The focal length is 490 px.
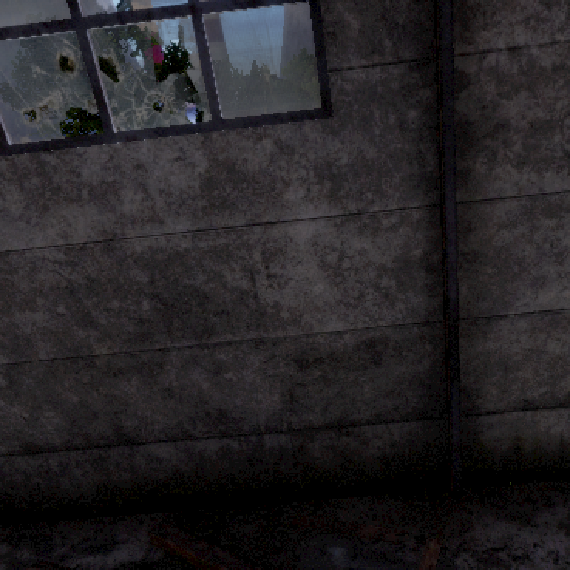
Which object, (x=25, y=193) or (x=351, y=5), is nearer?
(x=351, y=5)

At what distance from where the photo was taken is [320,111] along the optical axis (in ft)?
16.5

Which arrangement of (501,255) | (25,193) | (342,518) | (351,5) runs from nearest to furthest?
1. (351,5)
2. (501,255)
3. (25,193)
4. (342,518)

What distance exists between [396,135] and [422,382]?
2.86m

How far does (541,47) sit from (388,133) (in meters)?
1.59

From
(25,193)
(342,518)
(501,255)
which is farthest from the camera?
(342,518)

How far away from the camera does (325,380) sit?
595 centimetres

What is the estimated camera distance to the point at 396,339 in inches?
222

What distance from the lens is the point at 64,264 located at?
5.88 meters

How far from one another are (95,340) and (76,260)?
981 millimetres

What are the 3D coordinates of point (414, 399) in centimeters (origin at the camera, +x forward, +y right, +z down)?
(588, 163, 143)

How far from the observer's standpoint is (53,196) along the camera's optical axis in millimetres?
5634

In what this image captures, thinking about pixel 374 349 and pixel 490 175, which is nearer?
pixel 490 175

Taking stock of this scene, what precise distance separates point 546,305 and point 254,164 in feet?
11.7

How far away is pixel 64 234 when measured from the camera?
18.9 feet

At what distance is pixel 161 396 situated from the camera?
6.31 metres

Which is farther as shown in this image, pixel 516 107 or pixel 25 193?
pixel 25 193

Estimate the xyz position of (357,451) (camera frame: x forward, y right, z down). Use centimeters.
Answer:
(624, 98, 220)

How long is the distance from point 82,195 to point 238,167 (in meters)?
1.68

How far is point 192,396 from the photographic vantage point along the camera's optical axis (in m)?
6.25

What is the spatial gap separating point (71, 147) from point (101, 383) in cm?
275

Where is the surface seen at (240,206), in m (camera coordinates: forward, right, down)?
(5.39, -0.43, -0.80)

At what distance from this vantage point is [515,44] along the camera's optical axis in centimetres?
454
